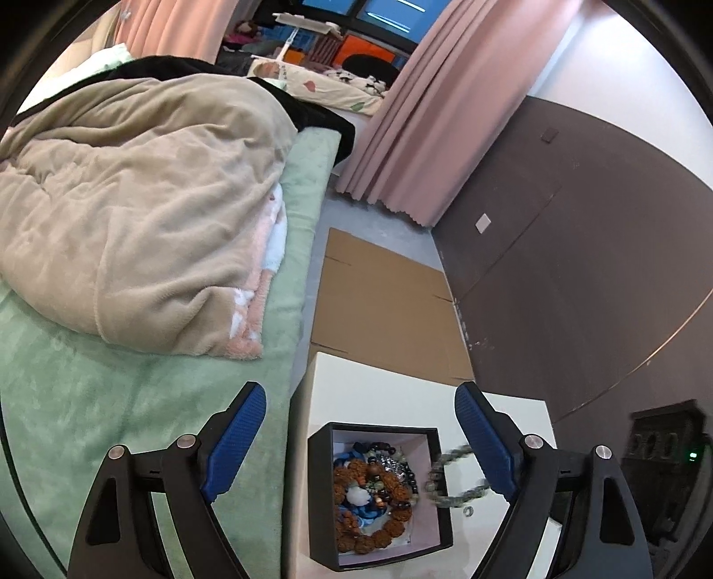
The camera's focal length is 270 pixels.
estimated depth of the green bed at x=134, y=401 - 172 mm.
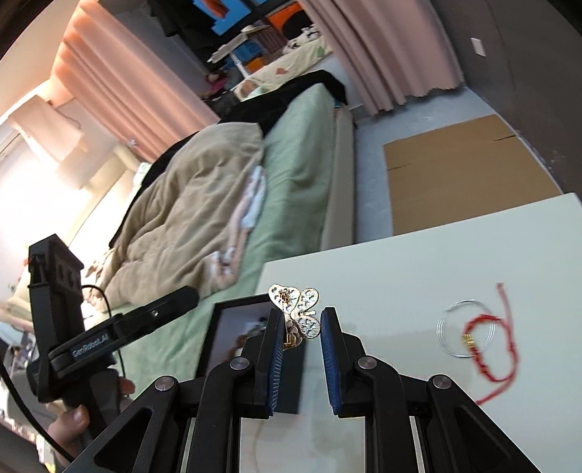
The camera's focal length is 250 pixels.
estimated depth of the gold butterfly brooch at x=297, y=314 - 132 mm.
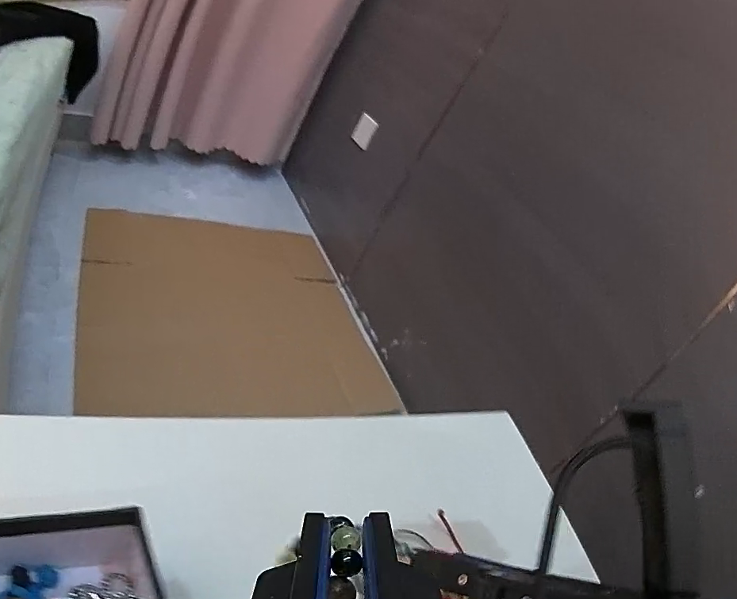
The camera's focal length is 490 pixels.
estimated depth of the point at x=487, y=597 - 167 mm.
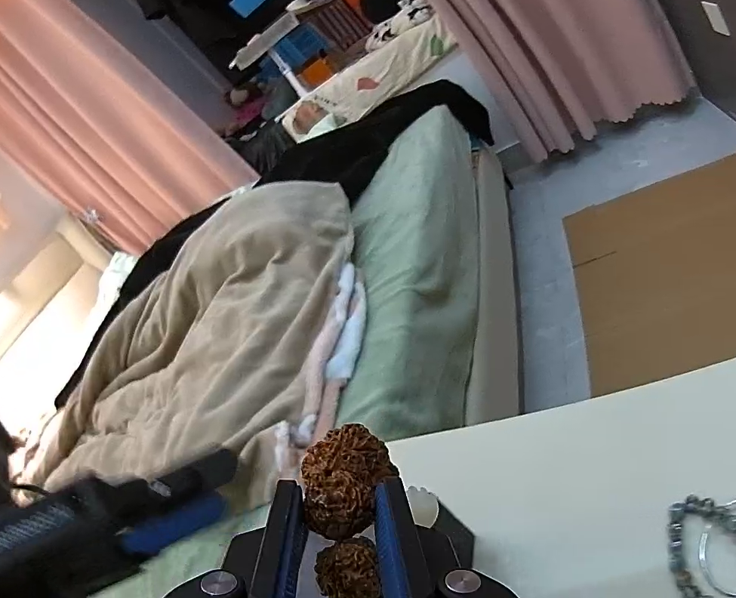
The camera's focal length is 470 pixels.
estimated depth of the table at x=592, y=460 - 244 mm.
